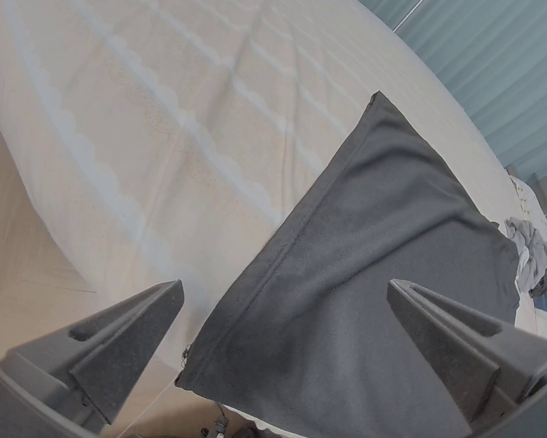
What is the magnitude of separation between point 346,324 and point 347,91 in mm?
299

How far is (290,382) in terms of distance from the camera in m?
0.132

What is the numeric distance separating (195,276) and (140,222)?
46 mm

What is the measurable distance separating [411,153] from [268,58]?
0.248m

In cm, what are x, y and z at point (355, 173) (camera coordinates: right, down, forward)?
(8.5, -4.6, 21.8)

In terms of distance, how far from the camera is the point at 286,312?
0.472 ft

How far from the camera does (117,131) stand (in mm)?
130

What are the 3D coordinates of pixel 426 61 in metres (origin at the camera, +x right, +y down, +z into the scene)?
(1.012, -0.988, 1.031)

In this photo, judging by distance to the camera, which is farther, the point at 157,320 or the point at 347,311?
the point at 347,311

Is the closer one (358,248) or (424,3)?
(358,248)

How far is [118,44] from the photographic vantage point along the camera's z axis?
142 millimetres

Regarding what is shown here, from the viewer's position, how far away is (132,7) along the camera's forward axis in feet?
0.521

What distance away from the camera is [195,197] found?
5.71 inches

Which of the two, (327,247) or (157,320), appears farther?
(327,247)

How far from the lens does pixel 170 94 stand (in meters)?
0.156

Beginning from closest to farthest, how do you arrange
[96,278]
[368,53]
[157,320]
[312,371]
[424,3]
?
1. [157,320]
2. [96,278]
3. [312,371]
4. [368,53]
5. [424,3]

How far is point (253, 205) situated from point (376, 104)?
0.902ft

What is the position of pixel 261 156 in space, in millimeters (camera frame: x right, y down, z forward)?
(-10, -51, 180)

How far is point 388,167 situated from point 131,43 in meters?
0.316

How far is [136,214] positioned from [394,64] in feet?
2.336

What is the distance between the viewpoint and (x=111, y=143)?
0.127 m

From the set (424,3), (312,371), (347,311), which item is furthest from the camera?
(424,3)

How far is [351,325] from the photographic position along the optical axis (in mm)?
161
